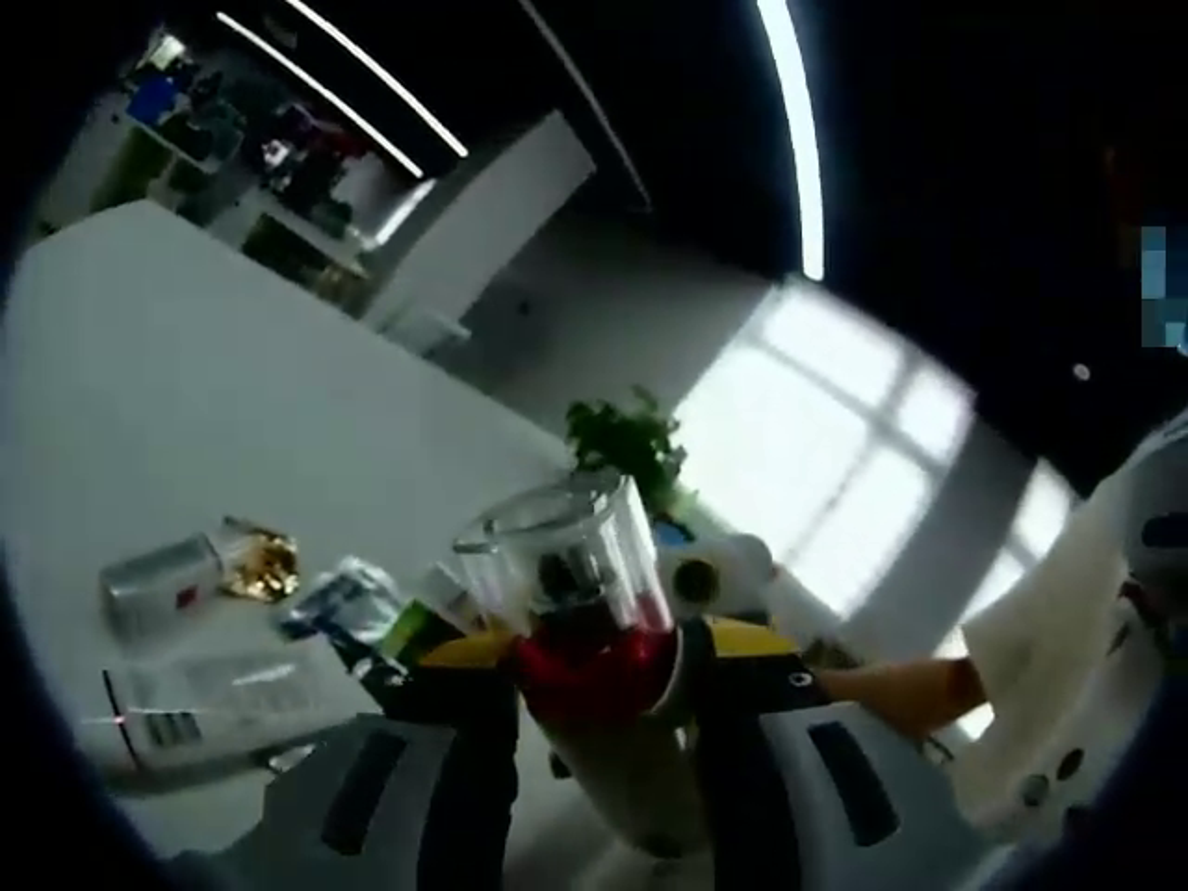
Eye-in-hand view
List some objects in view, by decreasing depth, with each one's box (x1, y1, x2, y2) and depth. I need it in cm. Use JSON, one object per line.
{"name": "green potted plant", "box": [566, 386, 687, 520], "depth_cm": 103.1}
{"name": "blue white plastic packet", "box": [277, 557, 405, 646], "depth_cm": 23.0}
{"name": "white cylindrical roll", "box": [657, 535, 776, 618], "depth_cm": 21.2}

